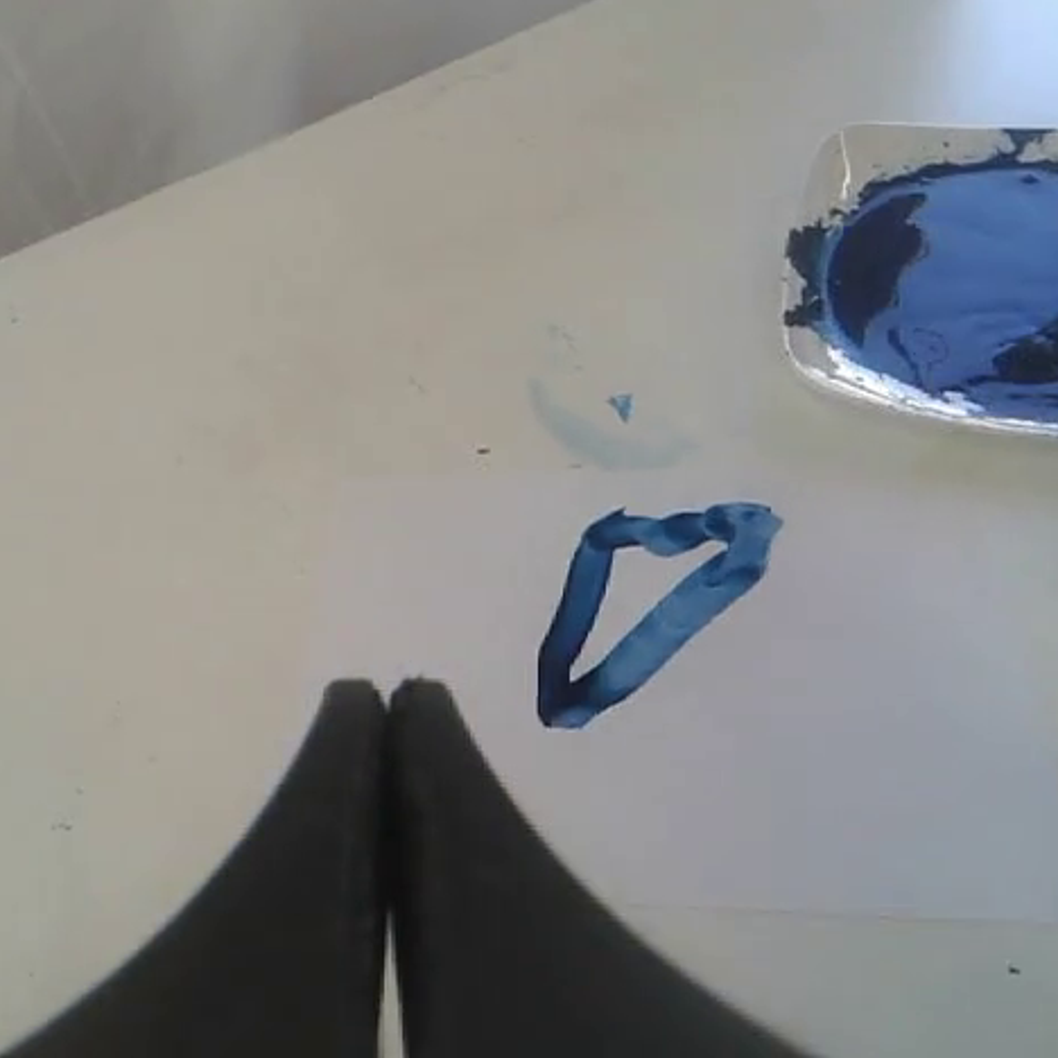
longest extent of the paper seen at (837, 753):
11.3 in
